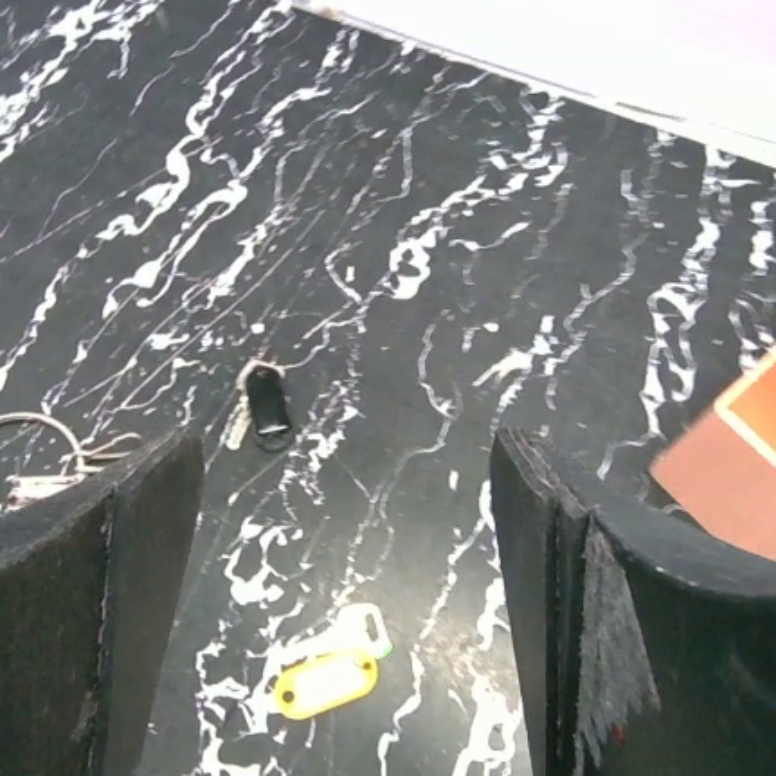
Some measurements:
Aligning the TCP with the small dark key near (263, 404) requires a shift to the left.
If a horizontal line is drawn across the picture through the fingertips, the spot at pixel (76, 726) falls below it.
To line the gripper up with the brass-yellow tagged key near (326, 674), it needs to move 0.7 in to the left.
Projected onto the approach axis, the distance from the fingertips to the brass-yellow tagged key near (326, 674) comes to 0.6 in.
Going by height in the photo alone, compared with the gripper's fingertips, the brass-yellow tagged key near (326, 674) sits lower.
